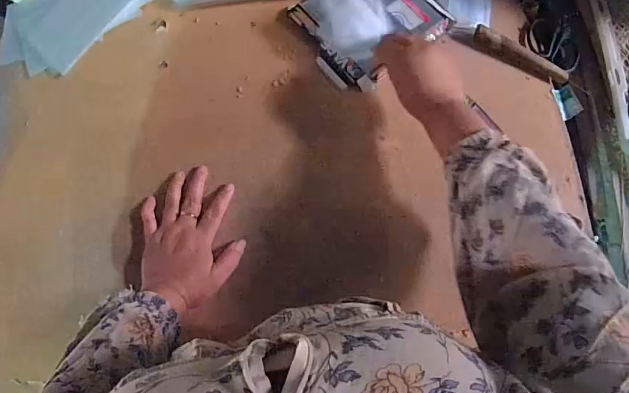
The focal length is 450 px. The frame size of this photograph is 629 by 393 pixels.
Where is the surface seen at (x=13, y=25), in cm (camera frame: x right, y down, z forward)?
(-46.1, -26.9, 53.4)

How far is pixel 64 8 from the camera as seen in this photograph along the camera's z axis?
0.53 metres

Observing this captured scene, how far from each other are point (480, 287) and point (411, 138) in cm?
21.9

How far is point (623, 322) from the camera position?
0.23 meters

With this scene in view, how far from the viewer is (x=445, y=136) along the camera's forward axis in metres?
0.43

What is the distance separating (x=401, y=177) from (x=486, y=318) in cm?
21.3

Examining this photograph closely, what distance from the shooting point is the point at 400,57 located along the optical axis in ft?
1.49

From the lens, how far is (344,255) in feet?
1.64

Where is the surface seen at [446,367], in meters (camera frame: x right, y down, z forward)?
(0.076, 0.097, 0.234)

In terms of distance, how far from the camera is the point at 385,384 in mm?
221

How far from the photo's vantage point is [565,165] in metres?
0.51

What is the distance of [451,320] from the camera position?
0.47m

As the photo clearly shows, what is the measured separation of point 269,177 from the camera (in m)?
0.51

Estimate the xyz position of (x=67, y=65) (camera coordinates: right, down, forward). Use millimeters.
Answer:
(-338, -184, 526)
